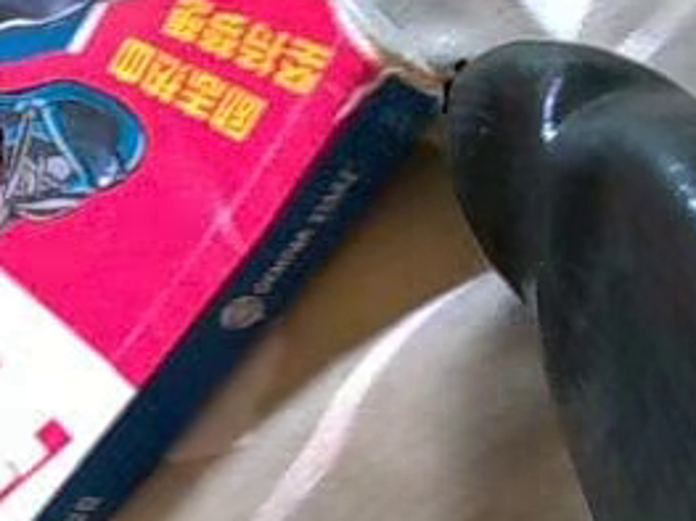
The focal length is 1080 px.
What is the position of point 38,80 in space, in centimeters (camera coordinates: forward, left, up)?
(13.0, 3.9, 2.3)

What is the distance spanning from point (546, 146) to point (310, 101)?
31 mm

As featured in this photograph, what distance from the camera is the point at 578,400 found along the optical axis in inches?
3.22

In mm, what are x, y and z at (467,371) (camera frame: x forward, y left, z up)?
(103, -11, -11)

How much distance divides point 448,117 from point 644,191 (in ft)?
0.102

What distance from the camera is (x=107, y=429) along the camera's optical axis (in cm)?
11.5

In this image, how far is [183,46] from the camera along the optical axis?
11.6 cm

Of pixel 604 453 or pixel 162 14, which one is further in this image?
pixel 162 14

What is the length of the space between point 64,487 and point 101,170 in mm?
37

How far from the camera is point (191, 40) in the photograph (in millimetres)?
116

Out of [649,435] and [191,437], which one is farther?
[191,437]

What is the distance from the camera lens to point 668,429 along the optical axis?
6.9 centimetres

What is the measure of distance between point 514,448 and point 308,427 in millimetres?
21

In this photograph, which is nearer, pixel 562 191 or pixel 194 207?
pixel 562 191

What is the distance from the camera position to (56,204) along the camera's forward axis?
0.125m

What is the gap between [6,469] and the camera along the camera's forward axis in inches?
4.84

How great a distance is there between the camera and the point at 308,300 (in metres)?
0.114

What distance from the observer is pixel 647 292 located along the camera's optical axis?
0.230 feet

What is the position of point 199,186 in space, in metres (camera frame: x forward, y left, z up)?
(0.112, 0.016, 0.008)
